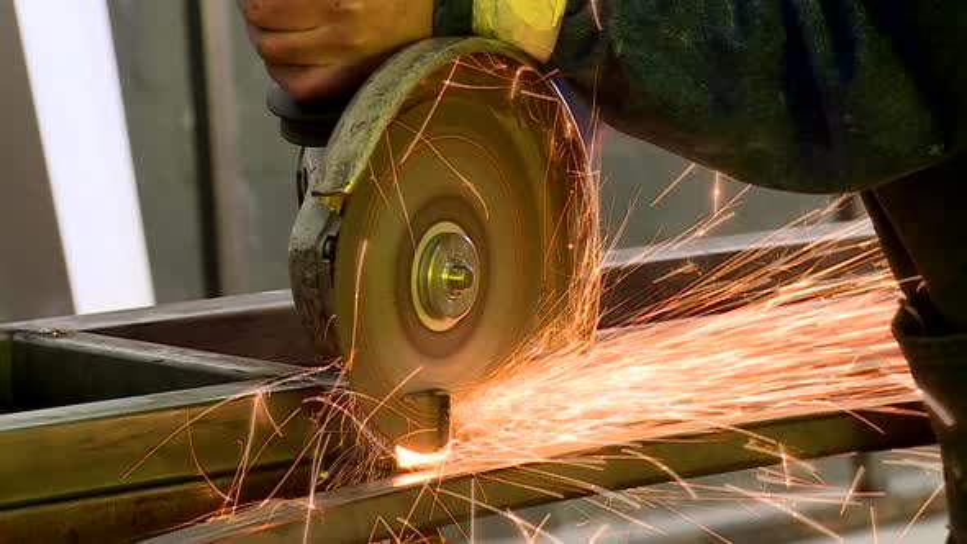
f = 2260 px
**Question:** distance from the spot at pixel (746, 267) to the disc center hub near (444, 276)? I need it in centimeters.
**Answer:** 58.3

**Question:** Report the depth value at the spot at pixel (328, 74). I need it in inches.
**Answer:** 44.9

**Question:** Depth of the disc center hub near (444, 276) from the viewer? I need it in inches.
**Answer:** 48.4

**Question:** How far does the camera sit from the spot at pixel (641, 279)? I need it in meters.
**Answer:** 1.721

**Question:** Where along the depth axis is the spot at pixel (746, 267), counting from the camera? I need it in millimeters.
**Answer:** 1767

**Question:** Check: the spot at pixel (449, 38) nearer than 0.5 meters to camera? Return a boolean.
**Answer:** False

